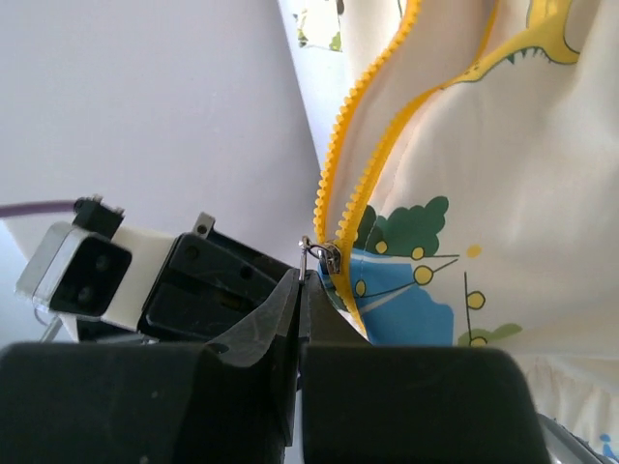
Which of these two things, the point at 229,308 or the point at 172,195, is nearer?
the point at 229,308

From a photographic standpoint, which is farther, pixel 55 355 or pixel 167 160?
pixel 167 160

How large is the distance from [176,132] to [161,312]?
52.8cm

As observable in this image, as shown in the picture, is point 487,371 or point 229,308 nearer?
point 487,371

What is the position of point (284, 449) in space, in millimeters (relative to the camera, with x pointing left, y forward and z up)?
(7, 79, -46)

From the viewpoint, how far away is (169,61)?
62.4 cm

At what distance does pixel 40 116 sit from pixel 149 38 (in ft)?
0.704

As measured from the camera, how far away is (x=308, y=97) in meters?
0.619

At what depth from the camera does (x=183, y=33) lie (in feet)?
2.020

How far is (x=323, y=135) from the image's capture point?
0.610 m

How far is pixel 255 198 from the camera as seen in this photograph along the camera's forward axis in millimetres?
738

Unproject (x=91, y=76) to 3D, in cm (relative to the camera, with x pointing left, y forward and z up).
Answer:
(36.4, 60.2, 24.5)

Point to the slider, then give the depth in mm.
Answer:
(330, 257), 135 mm

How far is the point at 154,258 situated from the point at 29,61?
1.868ft

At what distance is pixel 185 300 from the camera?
0.693 ft

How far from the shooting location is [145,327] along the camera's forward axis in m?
0.209

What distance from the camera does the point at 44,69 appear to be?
22.93 inches
